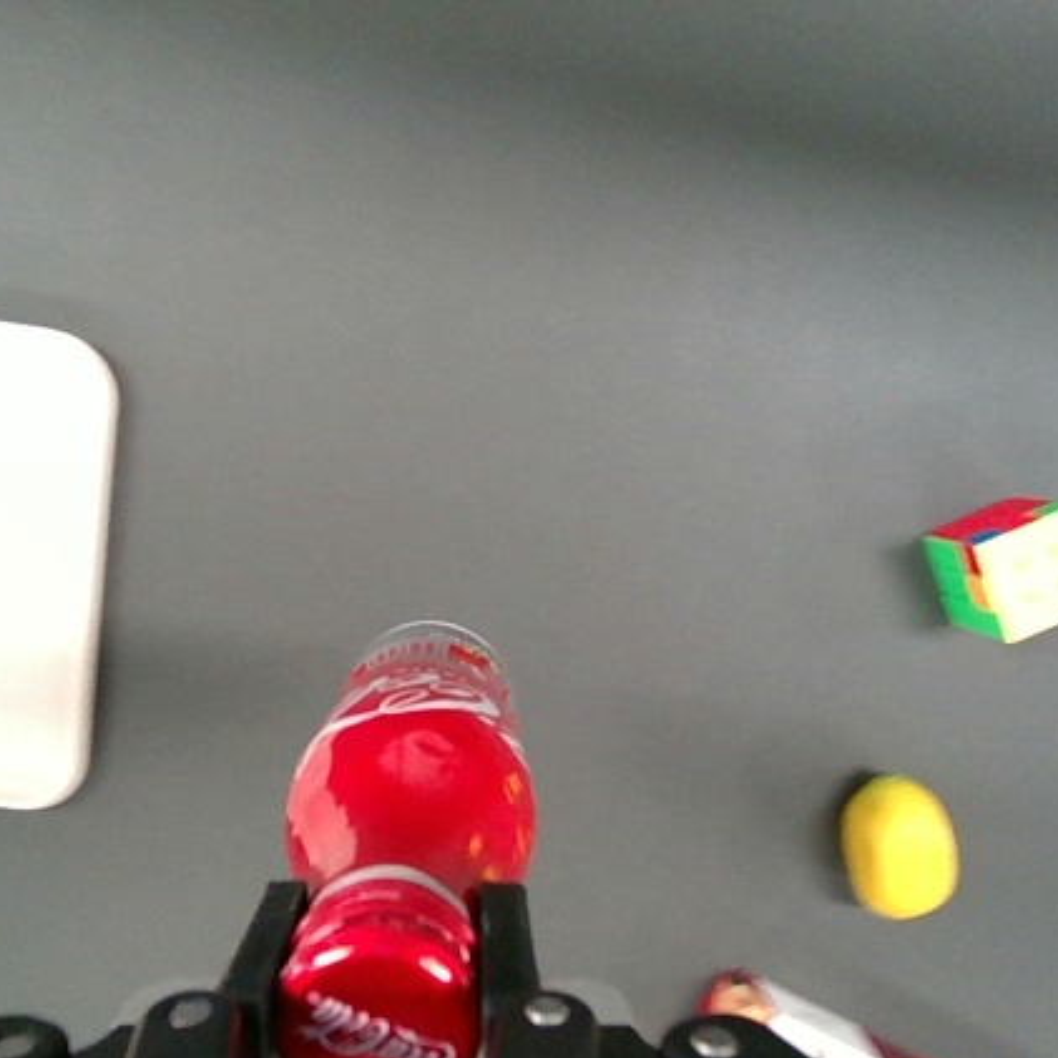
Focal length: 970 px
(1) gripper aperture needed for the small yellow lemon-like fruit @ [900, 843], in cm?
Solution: Approximately 5.8 cm.
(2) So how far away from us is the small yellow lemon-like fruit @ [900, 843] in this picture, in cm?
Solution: 49.7 cm.
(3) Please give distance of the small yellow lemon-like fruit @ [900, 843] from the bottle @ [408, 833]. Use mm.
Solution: About 425 mm.
